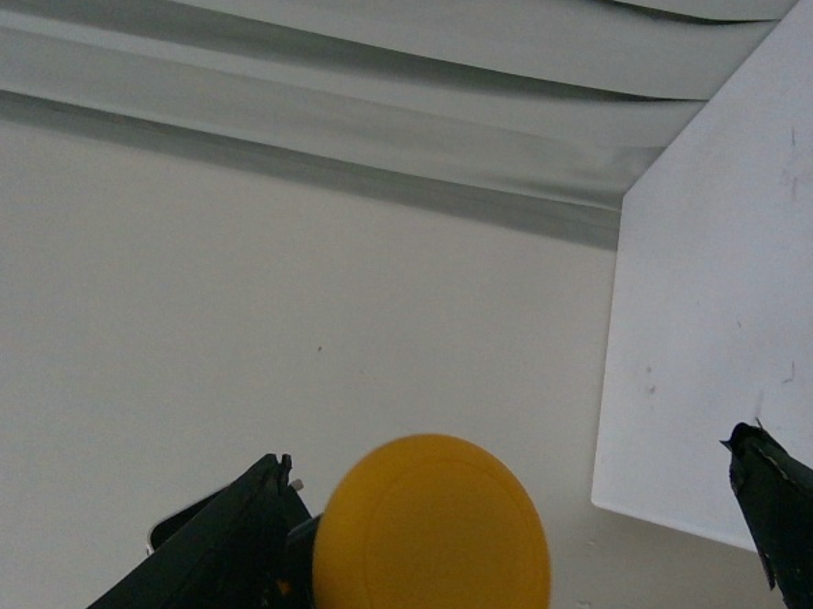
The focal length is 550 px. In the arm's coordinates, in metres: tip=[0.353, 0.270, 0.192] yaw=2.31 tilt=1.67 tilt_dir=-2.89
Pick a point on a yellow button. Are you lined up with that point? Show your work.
Yellow button: at (432, 561)
Spot straight below the gripper: right of the picture
Error right in the picture: about -0.011 m
Error up in the picture: about -0.024 m
Picture right, in the arm's axes = (cos(yaw), sin(yaw)) = (cos(2.31), sin(2.31)) = (-0.674, 0.739)
Picture up, in the arm's axes = (-sin(yaw), cos(yaw)) = (-0.739, -0.674)
Move = error right * picture right + error up * picture up = -0.011 * (-0.674, 0.739) + (-0.024) * (-0.739, -0.674) = (0.025, 0.008) m
Goal = tip + move = (0.353, 0.270) + (0.025, 0.008) = (0.378, 0.278) m
Length of the move = sqrt(0.025^2 + 0.008^2) = 0.026 m
Lined up (within 0.02 m)? 0.026 >= 0.02, so no
